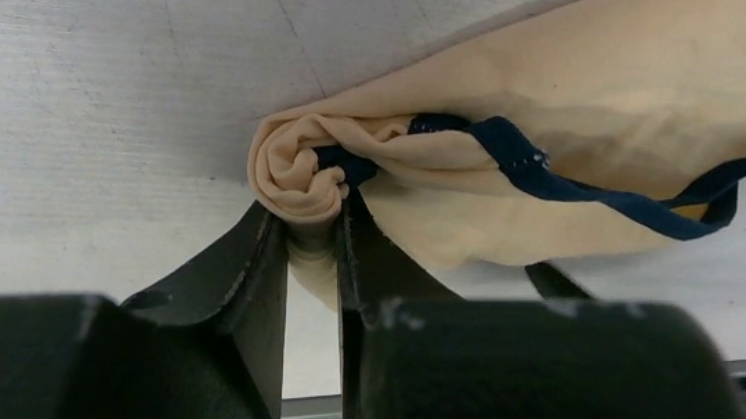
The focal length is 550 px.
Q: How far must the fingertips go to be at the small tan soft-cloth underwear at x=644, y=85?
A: 3.4 inches
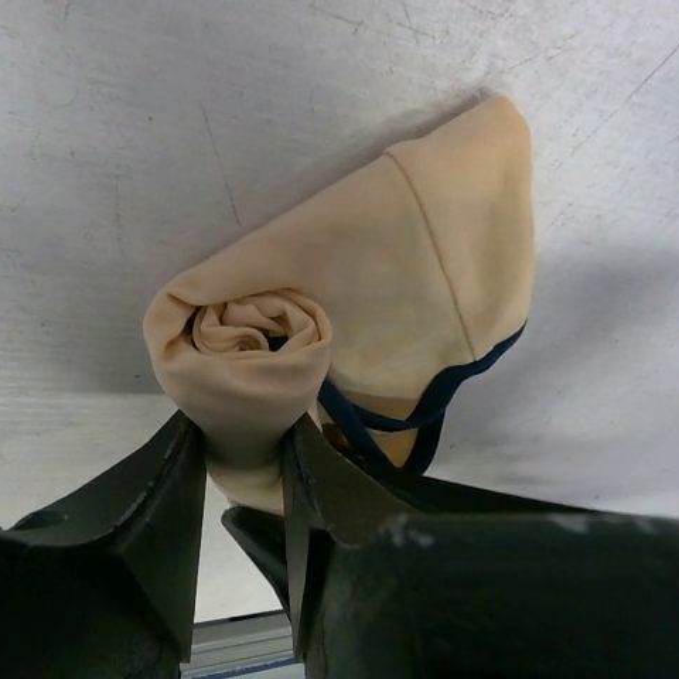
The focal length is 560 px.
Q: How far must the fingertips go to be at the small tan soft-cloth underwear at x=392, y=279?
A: 2.0 inches
